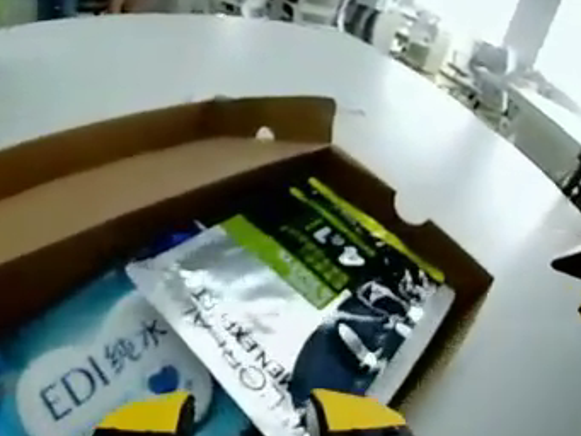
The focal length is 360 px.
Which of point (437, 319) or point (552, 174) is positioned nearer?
point (437, 319)

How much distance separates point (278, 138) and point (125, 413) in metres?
0.248

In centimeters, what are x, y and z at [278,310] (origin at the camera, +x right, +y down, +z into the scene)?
(-0.5, 4.4, 16.6)

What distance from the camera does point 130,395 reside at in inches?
5.34

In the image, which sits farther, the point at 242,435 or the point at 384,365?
the point at 384,365

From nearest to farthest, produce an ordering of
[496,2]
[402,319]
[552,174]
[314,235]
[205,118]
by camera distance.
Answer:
[402,319], [314,235], [205,118], [552,174], [496,2]

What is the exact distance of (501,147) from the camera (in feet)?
2.327

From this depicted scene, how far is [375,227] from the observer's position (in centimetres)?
24.0

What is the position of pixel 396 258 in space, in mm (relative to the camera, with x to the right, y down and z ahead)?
(68, 25, 224)

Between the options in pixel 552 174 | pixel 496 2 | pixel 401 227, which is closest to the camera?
pixel 401 227

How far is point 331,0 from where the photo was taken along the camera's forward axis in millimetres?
2703

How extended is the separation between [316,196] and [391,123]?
1.282 feet

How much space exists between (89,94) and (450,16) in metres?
5.622

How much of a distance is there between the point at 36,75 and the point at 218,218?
468 mm

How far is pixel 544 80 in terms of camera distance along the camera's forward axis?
333.7 centimetres

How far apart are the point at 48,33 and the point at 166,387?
813 millimetres

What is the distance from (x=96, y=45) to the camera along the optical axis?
0.558 m

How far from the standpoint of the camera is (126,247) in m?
0.173

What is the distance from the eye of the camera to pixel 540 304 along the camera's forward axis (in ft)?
1.129

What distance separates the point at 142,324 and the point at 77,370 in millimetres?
40

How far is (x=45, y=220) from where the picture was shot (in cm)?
16.6

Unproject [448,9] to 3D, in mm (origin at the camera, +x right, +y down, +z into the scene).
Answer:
(2447, -3136, 4411)
